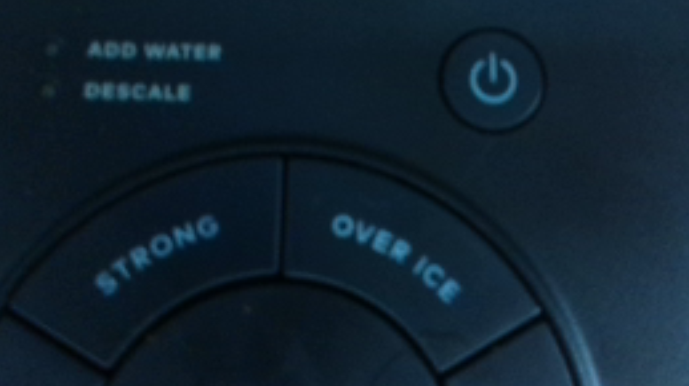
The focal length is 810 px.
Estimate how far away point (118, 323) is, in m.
0.085
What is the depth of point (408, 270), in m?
0.088
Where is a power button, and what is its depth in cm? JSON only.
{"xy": [490, 70], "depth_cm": 9.4}
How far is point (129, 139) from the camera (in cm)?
9.0
